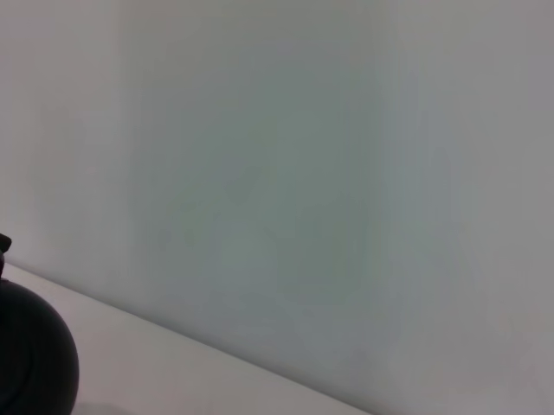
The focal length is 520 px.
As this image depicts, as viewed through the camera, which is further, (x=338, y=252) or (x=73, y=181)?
(x=73, y=181)

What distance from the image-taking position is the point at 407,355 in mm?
406

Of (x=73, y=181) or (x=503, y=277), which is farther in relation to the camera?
(x=73, y=181)

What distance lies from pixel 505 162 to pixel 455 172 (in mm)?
31

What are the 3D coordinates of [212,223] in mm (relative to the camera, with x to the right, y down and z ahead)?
(-64, 13, 474)

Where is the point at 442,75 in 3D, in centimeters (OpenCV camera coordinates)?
(10.2, -8.5, 33.6)

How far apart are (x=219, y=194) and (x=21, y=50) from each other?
0.280 m

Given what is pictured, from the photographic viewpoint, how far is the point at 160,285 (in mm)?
538

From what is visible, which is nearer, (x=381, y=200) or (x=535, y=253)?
(x=535, y=253)

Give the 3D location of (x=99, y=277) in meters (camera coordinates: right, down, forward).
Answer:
(-0.204, 0.076, 0.589)

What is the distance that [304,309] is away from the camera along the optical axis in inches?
17.56

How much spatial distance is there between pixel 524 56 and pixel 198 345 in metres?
0.374

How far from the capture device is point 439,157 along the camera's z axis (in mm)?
351

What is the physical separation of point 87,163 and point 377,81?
327 mm

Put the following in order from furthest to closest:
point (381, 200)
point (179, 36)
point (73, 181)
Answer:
point (73, 181) → point (179, 36) → point (381, 200)

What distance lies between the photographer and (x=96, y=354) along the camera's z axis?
1.631ft

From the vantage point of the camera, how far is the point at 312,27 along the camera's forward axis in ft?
1.219

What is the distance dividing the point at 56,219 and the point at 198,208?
21.7 cm

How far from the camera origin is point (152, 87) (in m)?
0.467

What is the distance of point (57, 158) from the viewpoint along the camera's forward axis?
569 mm

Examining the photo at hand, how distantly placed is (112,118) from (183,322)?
0.700ft

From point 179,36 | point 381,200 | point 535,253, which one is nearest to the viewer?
point 535,253

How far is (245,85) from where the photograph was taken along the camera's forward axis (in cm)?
41.4
